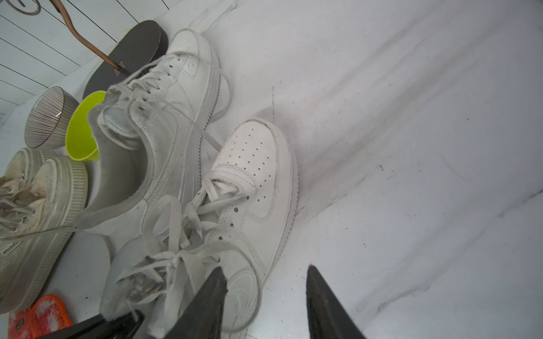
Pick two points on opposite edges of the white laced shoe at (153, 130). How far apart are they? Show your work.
Actual span ≈ 26.5 cm
Edge pixels: (130, 238), (175, 36)
Span in pixels = √((175 − 130)² + (238 − 36)²) = 207 px
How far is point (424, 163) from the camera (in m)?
0.189
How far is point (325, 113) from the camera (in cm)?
23.4
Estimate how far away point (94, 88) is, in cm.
39.3
